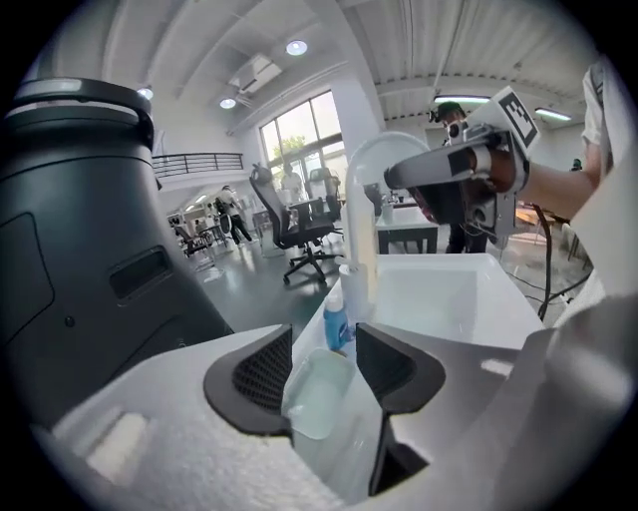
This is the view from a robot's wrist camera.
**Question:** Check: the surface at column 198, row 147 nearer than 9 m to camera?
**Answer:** yes

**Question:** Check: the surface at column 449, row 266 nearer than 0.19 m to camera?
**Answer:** no

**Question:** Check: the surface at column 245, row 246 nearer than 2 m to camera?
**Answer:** no

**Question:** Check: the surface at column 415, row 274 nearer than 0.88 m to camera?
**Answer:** yes

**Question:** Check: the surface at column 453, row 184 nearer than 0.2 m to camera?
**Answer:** yes

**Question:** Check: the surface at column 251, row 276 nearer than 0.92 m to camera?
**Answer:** no

